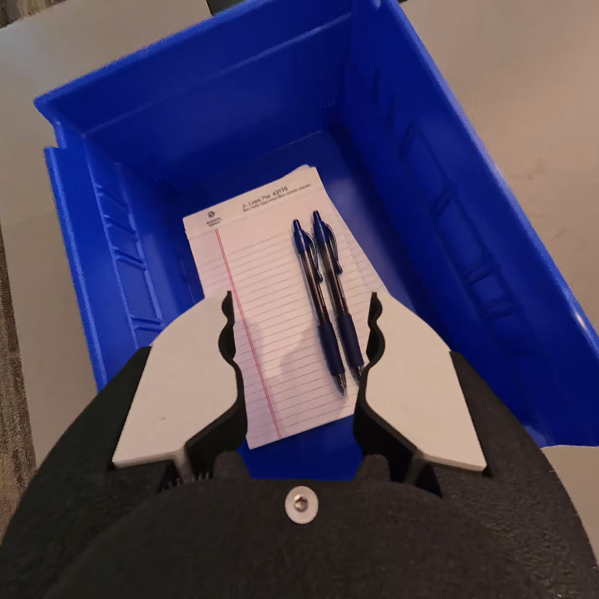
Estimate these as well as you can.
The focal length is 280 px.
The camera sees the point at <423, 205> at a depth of 184 millimetres.
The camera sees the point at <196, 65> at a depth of 188 millimetres.
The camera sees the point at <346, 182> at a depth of 249 millimetres.
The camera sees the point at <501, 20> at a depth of 262 millimetres.
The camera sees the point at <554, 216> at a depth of 222 millimetres.
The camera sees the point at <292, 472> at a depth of 208 millimetres.
